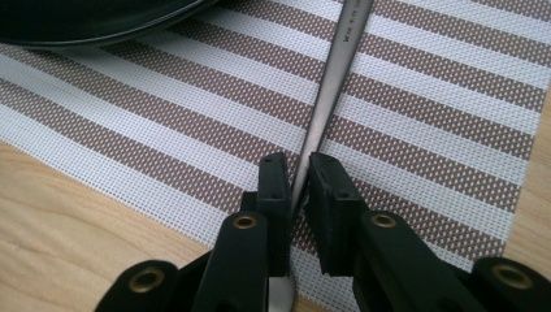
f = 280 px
### Which is nearer in depth, the spot at [460, 170] or the spot at [294, 17]?
spot at [460, 170]

### Which is nearer in depth, the spot at [25, 298] or the spot at [78, 103]?
spot at [25, 298]

### How far does the camera sit from the spot at [198, 65] in centimeters?
13.2

### What distance is the placemat located at [163, 111] from the camera at in centimeters?
12.6

### Compute the depth of the plate located at [96, 16] in camera coordinates. (Unit: centimeters)
12.8

### If I'm looking through this camera, how far away is the spot at [157, 64] in centimeters?
13.4

